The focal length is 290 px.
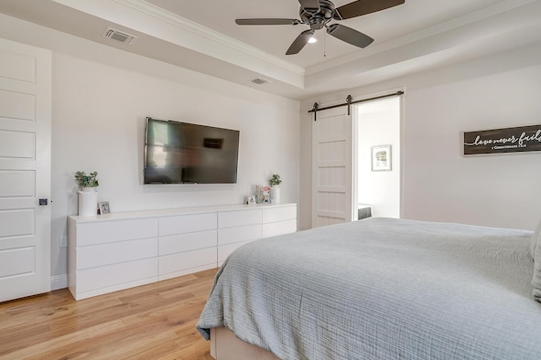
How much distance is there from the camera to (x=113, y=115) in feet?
10.9

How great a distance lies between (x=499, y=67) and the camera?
3.18 m

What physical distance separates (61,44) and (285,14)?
2.28m

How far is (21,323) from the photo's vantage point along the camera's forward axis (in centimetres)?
226

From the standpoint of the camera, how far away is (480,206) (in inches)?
130

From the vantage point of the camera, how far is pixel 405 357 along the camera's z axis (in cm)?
85

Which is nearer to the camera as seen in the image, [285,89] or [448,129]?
[448,129]

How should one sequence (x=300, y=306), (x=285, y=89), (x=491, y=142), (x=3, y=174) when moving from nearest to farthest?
1. (x=300, y=306)
2. (x=3, y=174)
3. (x=491, y=142)
4. (x=285, y=89)

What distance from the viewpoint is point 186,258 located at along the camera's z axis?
339 cm

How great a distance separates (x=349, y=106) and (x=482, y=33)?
1947 mm

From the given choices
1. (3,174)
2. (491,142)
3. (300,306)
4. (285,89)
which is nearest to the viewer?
(300,306)

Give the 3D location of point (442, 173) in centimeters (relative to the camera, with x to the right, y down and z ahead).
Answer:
(218, -9, 360)

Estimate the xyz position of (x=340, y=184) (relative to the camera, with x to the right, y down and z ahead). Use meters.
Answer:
(1.17, 0.07, 4.75)

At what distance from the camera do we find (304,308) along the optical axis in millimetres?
1144

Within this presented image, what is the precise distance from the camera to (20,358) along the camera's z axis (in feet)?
6.01

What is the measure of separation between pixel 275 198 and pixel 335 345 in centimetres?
372

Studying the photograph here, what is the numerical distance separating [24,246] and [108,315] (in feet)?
3.57

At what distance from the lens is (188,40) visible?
3276 mm

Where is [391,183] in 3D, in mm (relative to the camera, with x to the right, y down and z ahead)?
(2539, 68, 6009)

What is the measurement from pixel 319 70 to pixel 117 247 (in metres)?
3.57

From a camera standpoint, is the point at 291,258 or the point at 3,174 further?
the point at 3,174

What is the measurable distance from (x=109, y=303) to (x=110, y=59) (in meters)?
2.56
